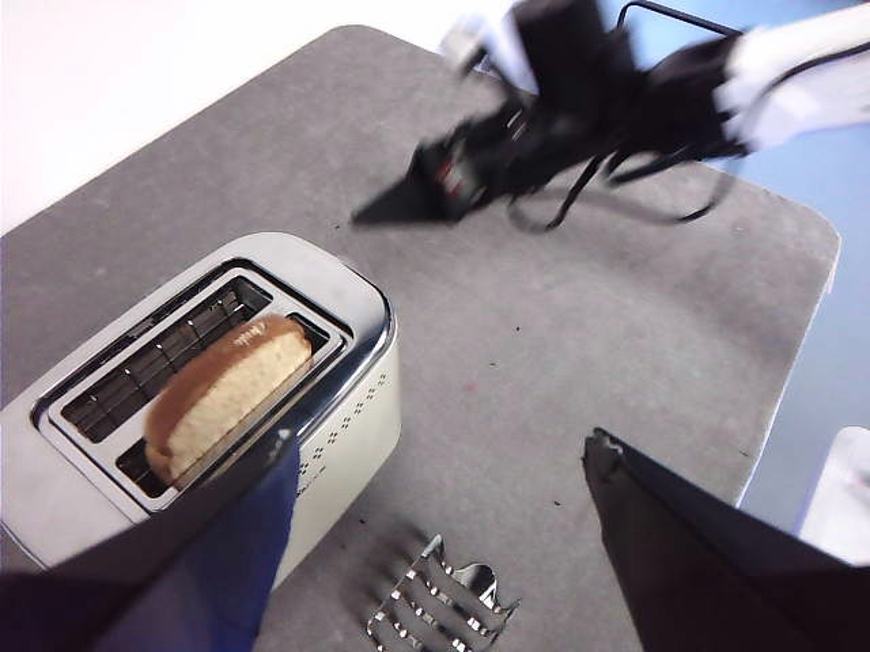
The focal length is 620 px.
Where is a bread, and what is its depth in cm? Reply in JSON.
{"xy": [224, 394], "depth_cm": 34.6}
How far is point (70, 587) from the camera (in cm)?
6.4
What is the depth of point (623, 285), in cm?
68.1
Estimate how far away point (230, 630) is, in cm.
9.7
